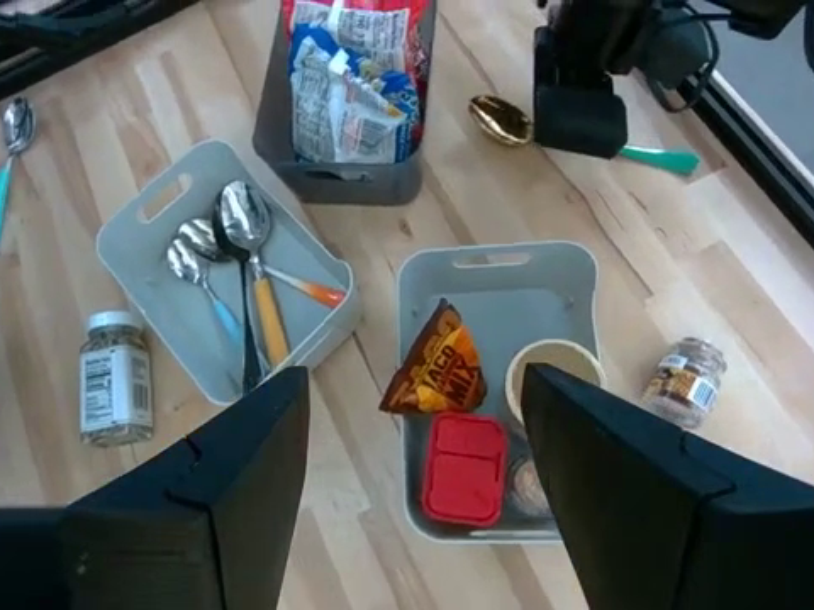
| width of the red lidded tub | 51 millimetres. |
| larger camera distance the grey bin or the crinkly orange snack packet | The grey bin. |
